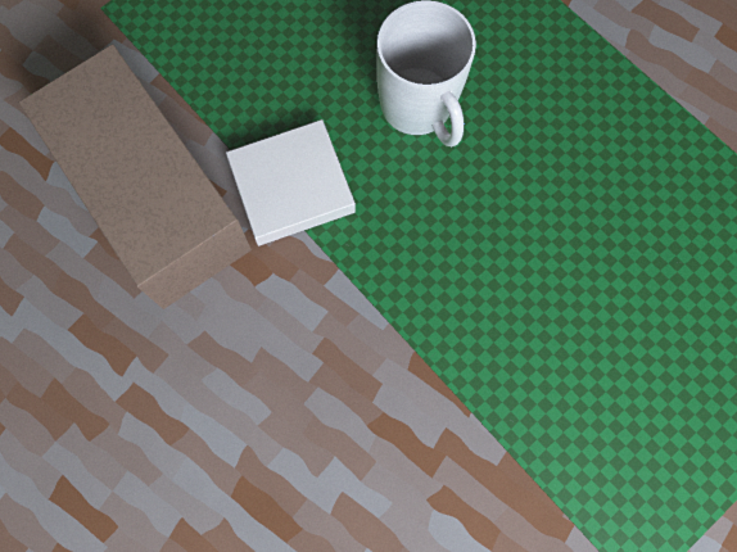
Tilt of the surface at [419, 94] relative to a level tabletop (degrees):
90
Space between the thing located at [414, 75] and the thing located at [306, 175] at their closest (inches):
2.1
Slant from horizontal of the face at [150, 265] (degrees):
0
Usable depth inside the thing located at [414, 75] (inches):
3.8
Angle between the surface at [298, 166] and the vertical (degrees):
90
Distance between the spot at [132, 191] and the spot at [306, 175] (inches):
5.9
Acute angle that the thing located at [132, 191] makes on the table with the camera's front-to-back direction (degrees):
40
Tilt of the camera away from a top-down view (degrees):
14
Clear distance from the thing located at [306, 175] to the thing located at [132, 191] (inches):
0.3
